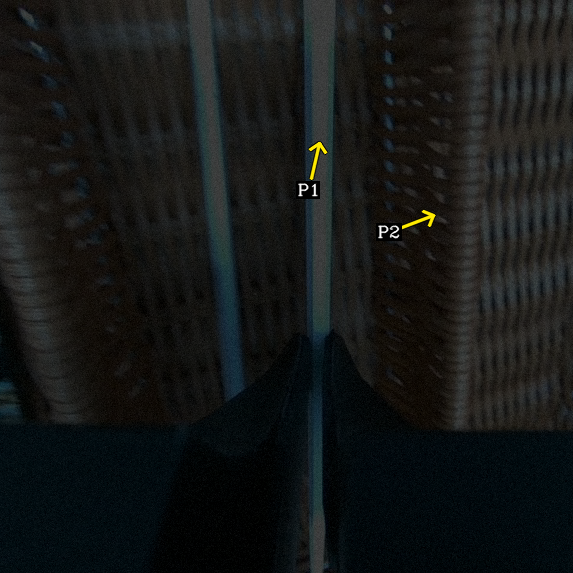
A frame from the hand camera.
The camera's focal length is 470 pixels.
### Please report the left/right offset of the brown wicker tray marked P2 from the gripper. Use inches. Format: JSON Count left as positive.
{"left_in": -1.2}

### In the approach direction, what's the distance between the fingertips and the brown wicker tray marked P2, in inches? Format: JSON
{"answer_in": 0.3}

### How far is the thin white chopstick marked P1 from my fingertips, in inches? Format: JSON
{"answer_in": 2.4}

